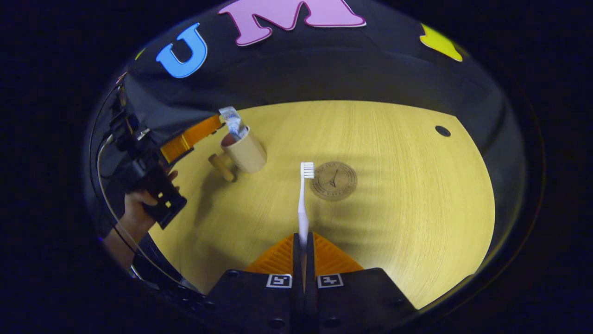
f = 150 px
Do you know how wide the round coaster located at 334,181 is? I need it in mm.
The span of the round coaster located at 334,181 from edge to edge is 89mm.
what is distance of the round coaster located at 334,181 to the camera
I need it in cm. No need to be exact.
The round coaster located at 334,181 appears at a camera distance of 28cm.
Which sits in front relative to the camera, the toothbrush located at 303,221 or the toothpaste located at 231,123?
When the toothbrush located at 303,221 and the toothpaste located at 231,123 are compared by distance to the camera, the closer is the toothbrush.
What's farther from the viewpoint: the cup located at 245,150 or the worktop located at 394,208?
Measured from the camera, the farther of the cup located at 245,150 and the worktop located at 394,208 is the cup.
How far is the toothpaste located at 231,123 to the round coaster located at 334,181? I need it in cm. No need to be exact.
The estimated distance from the round coaster located at 334,181 to the toothpaste located at 231,123 is 24cm.
